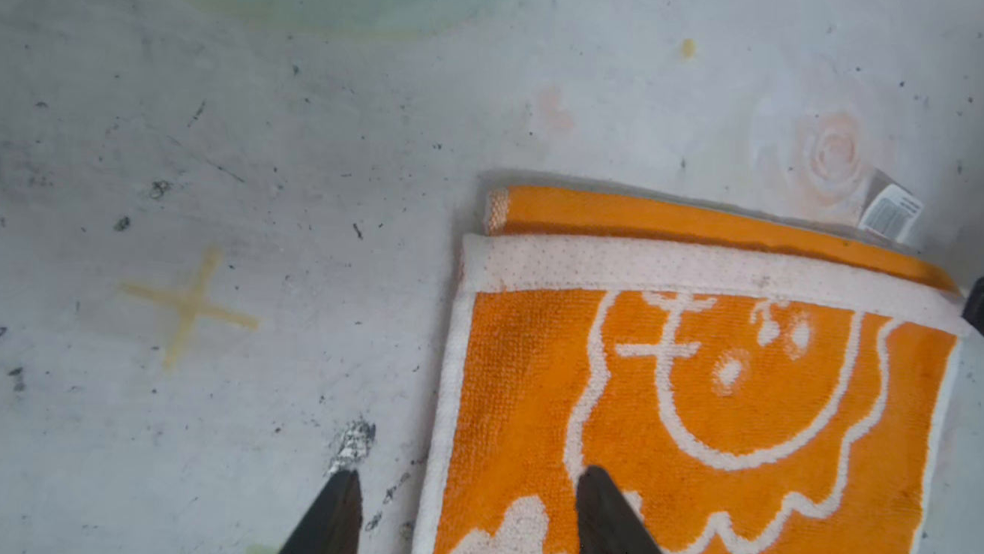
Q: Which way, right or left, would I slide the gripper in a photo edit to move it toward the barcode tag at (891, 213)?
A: right
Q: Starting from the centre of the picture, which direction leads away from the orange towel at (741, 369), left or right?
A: left
